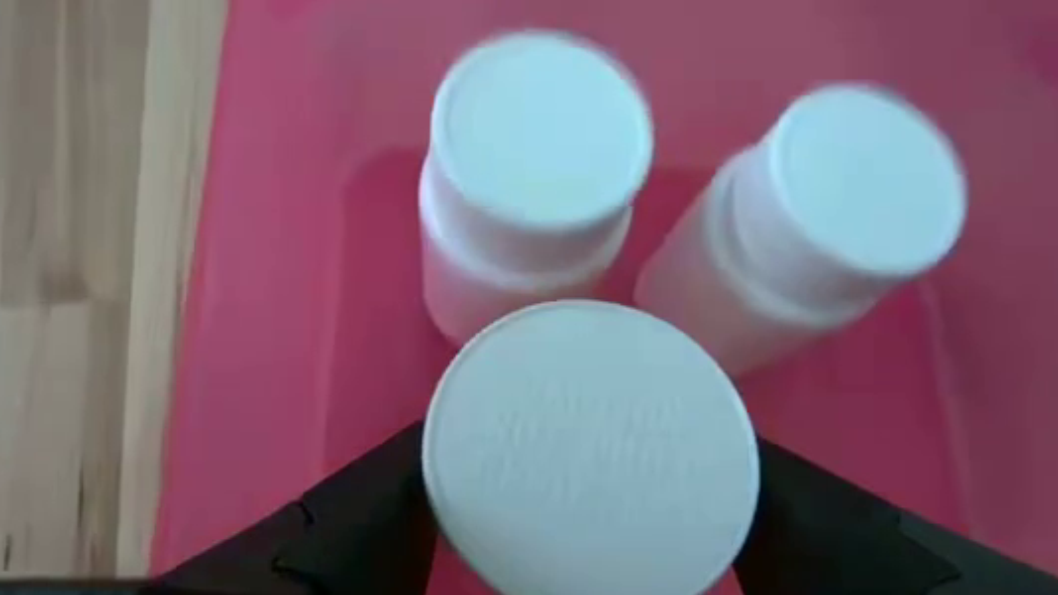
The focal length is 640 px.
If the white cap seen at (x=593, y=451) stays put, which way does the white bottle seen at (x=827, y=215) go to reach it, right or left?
left
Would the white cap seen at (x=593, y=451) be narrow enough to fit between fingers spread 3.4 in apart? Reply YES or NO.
YES
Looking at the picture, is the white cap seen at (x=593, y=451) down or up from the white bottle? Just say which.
down
